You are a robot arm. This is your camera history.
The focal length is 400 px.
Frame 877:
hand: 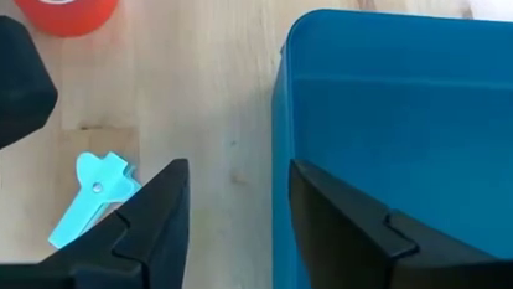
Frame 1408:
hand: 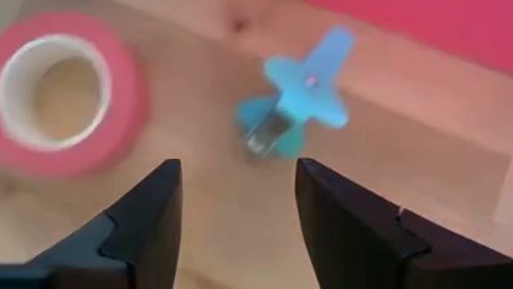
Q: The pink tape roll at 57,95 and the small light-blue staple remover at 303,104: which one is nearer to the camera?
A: small light-blue staple remover
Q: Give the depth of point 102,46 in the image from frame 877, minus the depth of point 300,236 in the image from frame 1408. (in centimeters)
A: 6.0
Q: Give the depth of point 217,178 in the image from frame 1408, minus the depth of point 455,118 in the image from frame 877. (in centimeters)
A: -8.9
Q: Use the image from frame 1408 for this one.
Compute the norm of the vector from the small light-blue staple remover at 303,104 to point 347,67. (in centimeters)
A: 5.7
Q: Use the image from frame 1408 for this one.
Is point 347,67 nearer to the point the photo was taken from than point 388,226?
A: No
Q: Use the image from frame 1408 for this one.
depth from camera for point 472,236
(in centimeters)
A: 17.8
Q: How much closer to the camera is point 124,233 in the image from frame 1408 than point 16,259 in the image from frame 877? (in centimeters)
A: 14.0
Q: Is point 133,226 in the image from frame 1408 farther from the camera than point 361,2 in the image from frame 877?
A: No
